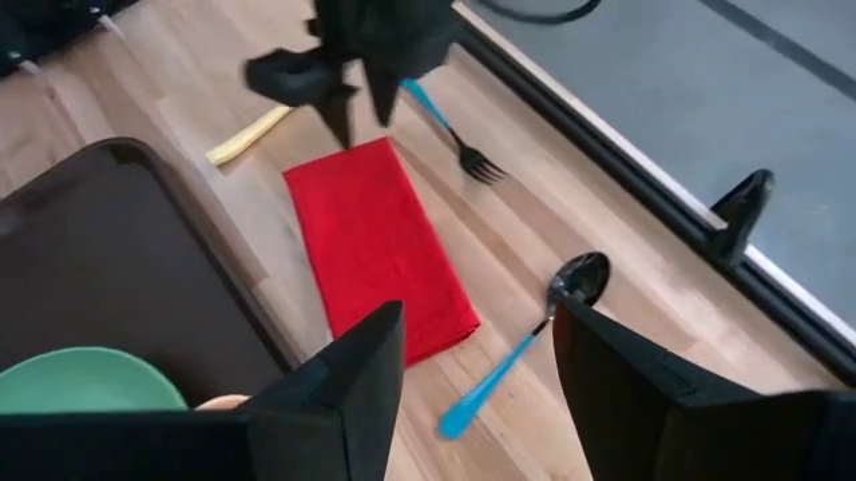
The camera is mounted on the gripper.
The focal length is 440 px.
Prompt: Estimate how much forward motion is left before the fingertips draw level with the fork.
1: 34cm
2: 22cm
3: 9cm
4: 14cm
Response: 1

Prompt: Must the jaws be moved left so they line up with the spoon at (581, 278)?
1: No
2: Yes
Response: 1

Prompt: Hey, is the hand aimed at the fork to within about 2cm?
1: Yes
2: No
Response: 2

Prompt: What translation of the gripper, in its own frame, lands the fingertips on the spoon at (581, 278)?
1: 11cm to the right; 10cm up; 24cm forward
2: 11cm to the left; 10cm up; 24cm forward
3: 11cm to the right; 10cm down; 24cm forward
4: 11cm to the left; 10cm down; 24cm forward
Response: 3

